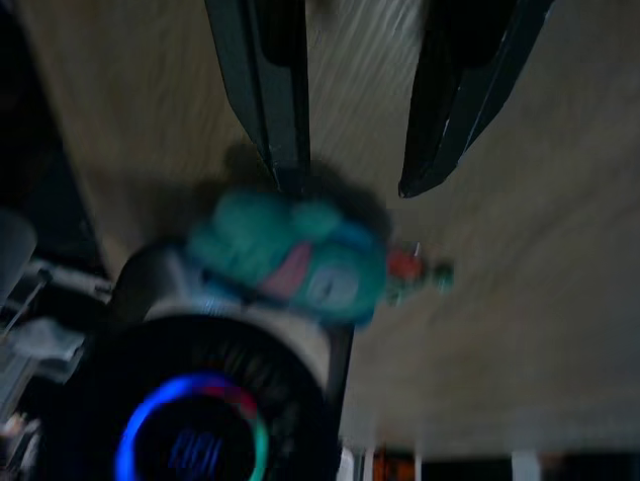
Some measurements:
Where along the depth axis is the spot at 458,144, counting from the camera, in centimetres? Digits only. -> 8.1
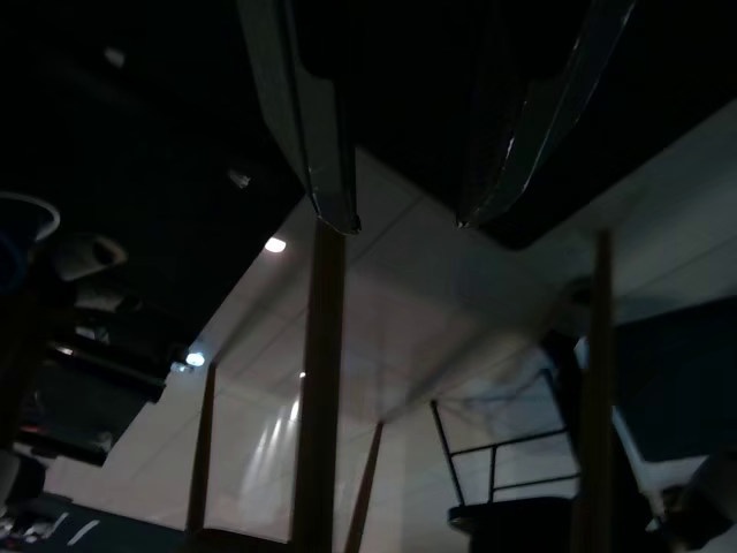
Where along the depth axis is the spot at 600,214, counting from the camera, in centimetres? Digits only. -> 97.4
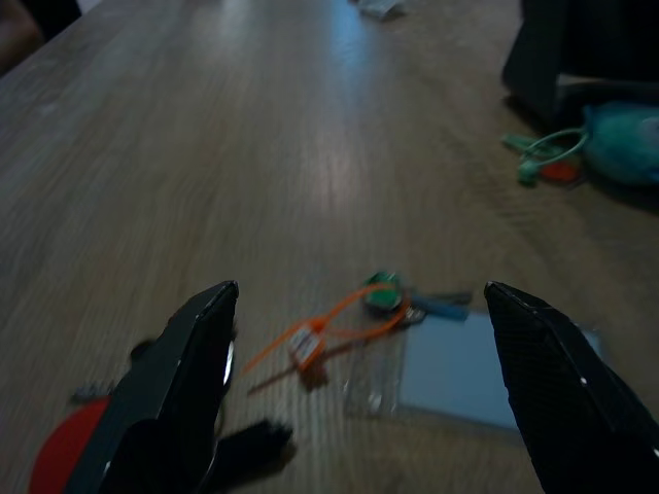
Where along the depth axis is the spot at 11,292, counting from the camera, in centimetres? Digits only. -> 22.6
